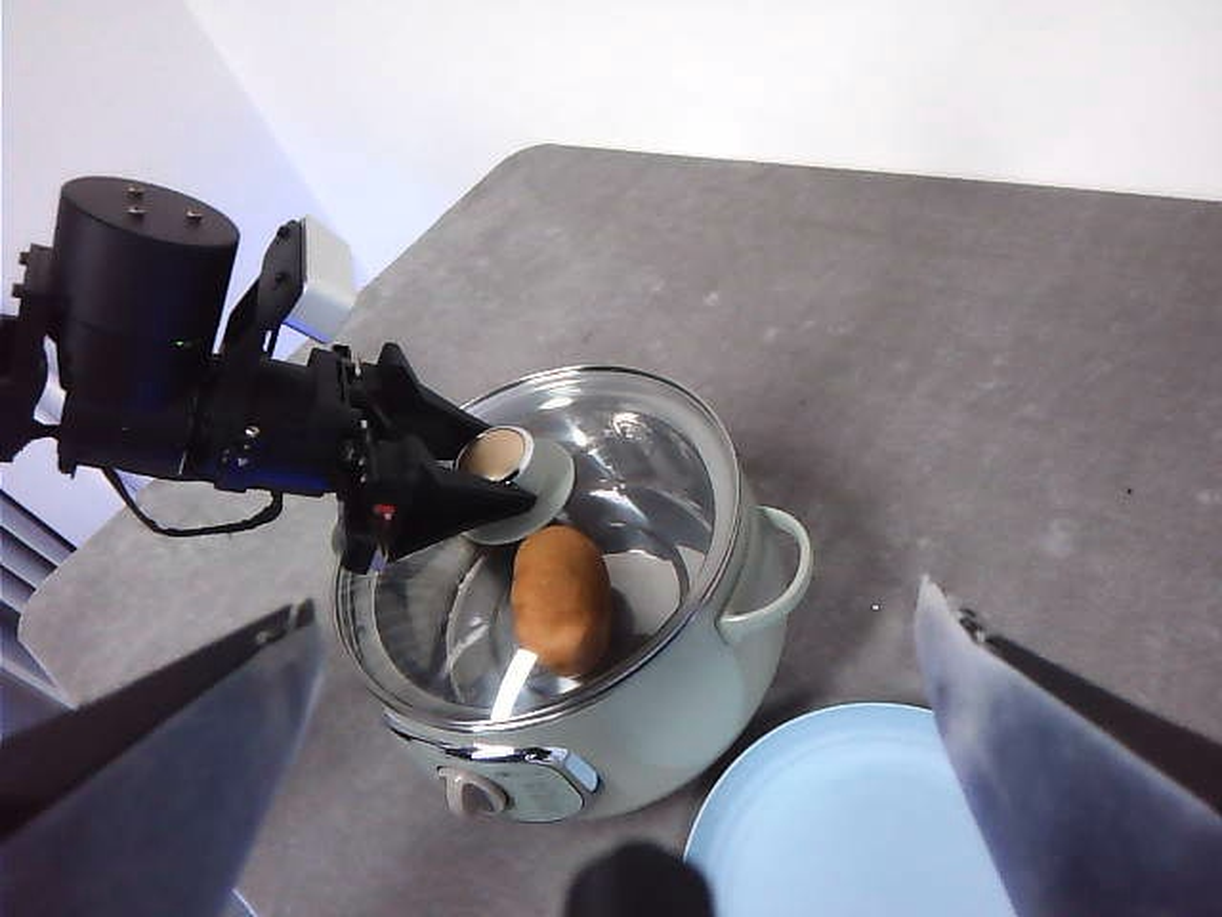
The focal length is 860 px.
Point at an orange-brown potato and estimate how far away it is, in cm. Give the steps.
Position in the image: (562, 587)
Edges: (560, 526), (560, 673)
Apparent size = 673 − 526 = 147 px
Real size ≈ 8.4 cm
Distance = focal length × real size / apparent size = 860 × 8.4 / 147 = 49.1 cm
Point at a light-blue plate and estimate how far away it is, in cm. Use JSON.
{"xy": [837, 816], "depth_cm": 45.5}
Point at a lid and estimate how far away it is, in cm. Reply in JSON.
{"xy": [426, 625], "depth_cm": 52.8}
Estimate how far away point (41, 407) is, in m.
0.34
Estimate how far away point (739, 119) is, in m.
0.88
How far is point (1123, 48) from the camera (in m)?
0.61
